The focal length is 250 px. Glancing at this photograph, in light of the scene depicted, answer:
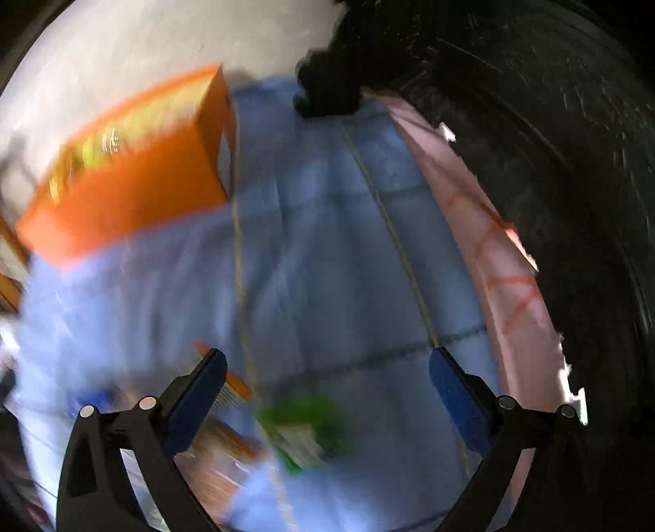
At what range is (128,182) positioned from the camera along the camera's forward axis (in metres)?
0.178

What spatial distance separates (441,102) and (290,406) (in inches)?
15.14

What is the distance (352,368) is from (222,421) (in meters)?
0.112

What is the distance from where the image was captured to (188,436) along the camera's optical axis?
0.206 ft

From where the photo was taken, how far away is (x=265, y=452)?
0.499 feet

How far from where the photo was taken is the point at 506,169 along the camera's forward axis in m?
0.190

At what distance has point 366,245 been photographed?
0.228 meters

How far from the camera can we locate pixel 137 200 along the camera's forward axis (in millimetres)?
202

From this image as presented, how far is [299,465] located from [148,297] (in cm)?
20.5

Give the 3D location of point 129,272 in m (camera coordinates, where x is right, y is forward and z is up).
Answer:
(-0.221, 0.216, 0.005)

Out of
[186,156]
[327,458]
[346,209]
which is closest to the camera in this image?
[327,458]

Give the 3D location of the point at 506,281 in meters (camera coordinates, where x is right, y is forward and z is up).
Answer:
(0.183, 0.212, -0.005)

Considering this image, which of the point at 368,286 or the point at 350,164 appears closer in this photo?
the point at 368,286

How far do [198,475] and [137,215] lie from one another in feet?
0.878

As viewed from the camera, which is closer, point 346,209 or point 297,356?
point 297,356

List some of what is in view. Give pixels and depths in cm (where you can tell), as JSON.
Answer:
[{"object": "green pack", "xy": [306, 425], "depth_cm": 16.3}, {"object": "orange-brown pack", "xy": [222, 446], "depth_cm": 15.1}, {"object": "dark mass", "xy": [552, 163]}]

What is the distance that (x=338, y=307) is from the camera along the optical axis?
203 mm

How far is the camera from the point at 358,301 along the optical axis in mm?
205
